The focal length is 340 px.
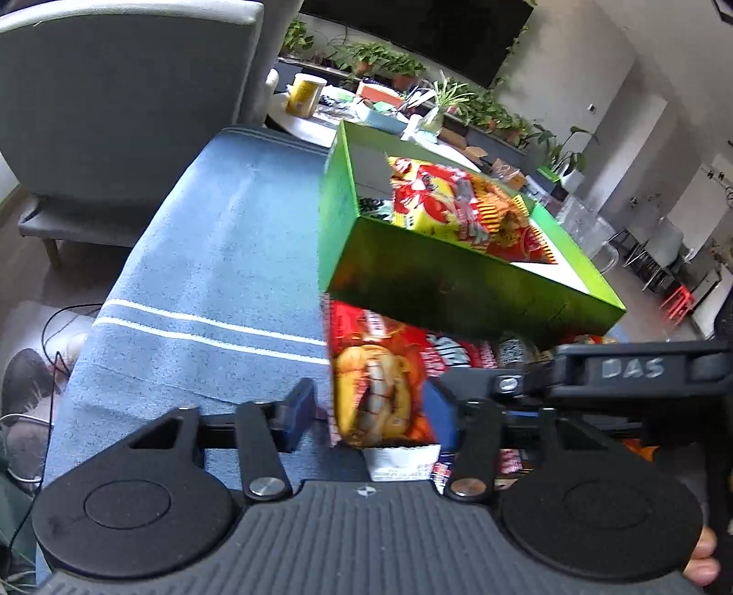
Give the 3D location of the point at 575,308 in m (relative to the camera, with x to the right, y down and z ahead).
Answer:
(0.152, 0.002, 0.217)

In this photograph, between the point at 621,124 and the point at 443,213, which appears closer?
the point at 443,213

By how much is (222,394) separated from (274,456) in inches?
2.84

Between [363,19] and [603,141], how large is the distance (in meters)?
2.809

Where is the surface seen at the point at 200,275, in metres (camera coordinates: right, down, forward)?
(-0.090, -0.017, 0.172)

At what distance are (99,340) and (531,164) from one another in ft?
9.782

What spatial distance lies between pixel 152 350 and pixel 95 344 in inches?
1.16

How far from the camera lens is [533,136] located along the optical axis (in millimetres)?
2312

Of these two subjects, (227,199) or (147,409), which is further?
(227,199)

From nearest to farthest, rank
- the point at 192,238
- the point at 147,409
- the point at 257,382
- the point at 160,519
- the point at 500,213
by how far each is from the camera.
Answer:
the point at 160,519 → the point at 147,409 → the point at 257,382 → the point at 192,238 → the point at 500,213

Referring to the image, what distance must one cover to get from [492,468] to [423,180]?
188mm

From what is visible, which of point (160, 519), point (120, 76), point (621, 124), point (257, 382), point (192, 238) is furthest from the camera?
point (621, 124)

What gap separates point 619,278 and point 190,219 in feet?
11.465

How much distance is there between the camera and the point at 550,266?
222mm

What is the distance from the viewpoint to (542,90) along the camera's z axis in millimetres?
2115

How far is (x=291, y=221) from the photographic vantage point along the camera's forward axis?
0.241m

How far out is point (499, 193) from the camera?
0.233 meters

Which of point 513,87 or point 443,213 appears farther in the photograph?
point 513,87

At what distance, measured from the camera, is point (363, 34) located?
169.5 centimetres

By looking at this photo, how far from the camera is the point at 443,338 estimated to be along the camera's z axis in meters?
0.176

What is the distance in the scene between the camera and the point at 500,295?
0.198 meters

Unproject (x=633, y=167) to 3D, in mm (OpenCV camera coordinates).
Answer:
(3052, -1578, 2773)

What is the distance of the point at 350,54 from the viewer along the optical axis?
1720 millimetres
